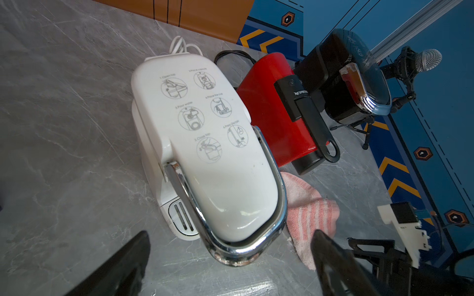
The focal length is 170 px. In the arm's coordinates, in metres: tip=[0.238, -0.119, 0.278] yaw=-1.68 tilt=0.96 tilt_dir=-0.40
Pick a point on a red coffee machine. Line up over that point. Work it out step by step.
Red coffee machine: pixel (284, 112)
Where the gripper would land: (211, 236)
Offset right in the image: about 0.126 m
Offset up in the image: about 0.169 m
Image right, in the arm's axes = (cos(yaw), sin(yaw)) = (cos(-1.68), sin(-1.68)) = (-0.109, -0.994)
Image up, in the arm's axes = (-sin(yaw), cos(yaw)) = (0.994, -0.109)
Move = offset right * image right + offset up * image up = 0.126 * (-0.109, -0.994) + 0.169 * (0.994, -0.109) = (0.154, -0.144) m
Target = tip + move = (0.238, -0.119) + (0.154, -0.144) = (0.392, -0.263) m
Length of the move = sqrt(0.154^2 + (-0.144)^2) = 0.211 m
Already lined up (within 0.02 m)? 0.211 >= 0.02, so no
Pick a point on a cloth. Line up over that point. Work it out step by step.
Cloth: pixel (313, 212)
Where the gripper would land: (211, 236)
Offset right in the image: about 0.302 m
Offset up in the image: about 0.037 m
Image right, in the arm's axes = (cos(yaw), sin(yaw)) = (cos(-1.68), sin(-1.68)) = (-0.109, -0.994)
Image up, in the arm's axes = (-sin(yaw), cos(yaw)) = (0.994, -0.109)
Move = offset right * image right + offset up * image up = 0.302 * (-0.109, -0.994) + 0.037 * (0.994, -0.109) = (0.004, -0.304) m
Target = tip + move = (0.238, -0.119) + (0.004, -0.304) = (0.242, -0.423) m
Length of the move = sqrt(0.004^2 + (-0.304)^2) = 0.304 m
Already lined up (within 0.02 m)? 0.304 >= 0.02, so no
